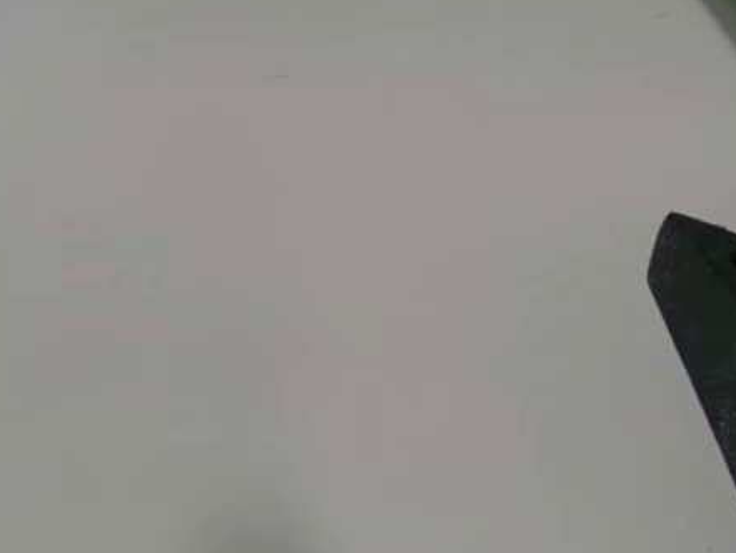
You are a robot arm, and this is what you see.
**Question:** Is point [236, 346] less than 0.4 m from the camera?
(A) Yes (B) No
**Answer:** A

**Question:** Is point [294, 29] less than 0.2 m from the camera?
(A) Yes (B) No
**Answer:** B

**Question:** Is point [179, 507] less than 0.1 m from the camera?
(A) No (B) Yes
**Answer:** A

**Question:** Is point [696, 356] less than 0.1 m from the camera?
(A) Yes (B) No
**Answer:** B

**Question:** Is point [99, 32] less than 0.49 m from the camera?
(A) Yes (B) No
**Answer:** A

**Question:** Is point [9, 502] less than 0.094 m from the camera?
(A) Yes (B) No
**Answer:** B

